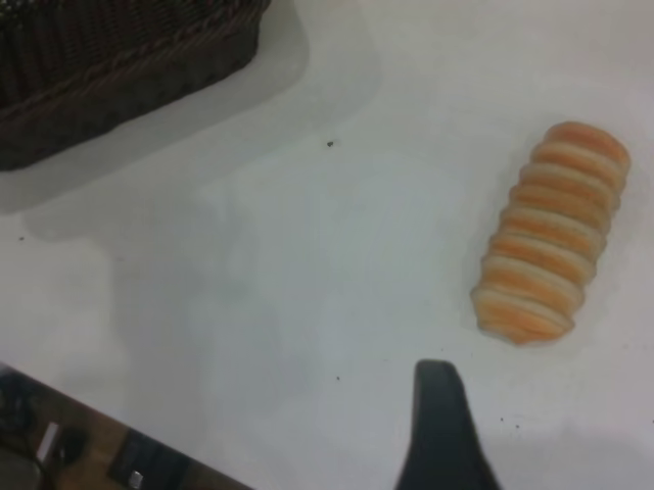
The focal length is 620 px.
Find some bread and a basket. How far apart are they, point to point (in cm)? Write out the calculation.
Bread: at (539, 264), depth: about 37.4 cm
Basket: at (66, 81), depth: about 43.4 cm
Gap across the image: about 33.1 cm
Depth gap = 43.4 - 37.4 = 6.0 cm
Total distance = sqrt(gap across the image^2 + depth gap^2) = sqrt(33.1^2 + 6.0^2) = 33.6 cm
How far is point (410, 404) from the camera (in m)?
0.404
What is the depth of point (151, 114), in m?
0.515
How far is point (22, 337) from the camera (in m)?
0.475
